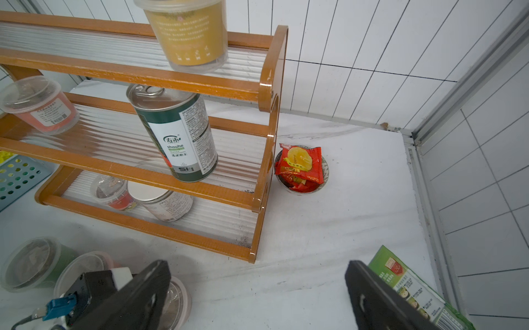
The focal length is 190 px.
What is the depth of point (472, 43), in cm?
35.5
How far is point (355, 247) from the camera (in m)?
0.372
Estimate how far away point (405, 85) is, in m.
0.446
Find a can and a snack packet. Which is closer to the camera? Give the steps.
Can: pixel (171, 112), depth: about 18.8 cm
Snack packet: pixel (300, 163), depth: about 40.8 cm
Comparison: 18.8 < 40.8
Closer to the camera: can
